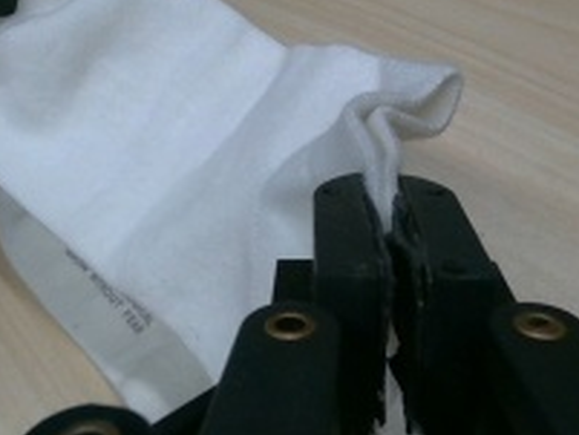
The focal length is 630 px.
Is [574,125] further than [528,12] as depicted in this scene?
No

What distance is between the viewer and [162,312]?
152 millimetres

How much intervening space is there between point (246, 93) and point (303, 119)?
3.3 cm

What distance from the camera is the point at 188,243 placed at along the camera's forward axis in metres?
0.157

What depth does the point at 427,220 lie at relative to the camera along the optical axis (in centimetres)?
8.9

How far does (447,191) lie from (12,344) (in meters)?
0.157

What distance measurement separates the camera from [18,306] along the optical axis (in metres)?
0.207

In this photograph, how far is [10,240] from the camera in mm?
212

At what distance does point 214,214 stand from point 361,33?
0.382ft

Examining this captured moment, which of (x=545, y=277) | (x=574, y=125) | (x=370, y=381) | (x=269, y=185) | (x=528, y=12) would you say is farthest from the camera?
(x=528, y=12)

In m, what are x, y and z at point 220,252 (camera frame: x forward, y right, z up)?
(0.149, -0.016, -0.008)

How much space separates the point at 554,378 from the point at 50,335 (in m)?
0.172

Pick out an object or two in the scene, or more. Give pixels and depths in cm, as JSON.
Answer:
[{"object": "cloth", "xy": [148, 145], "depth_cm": 17.9}]

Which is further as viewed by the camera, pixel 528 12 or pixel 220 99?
pixel 528 12

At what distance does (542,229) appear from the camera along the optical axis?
182 mm

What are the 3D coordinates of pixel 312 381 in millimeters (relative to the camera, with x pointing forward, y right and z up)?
(63, 2, -16)

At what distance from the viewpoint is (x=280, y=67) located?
173 mm

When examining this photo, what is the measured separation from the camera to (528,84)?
0.209 meters
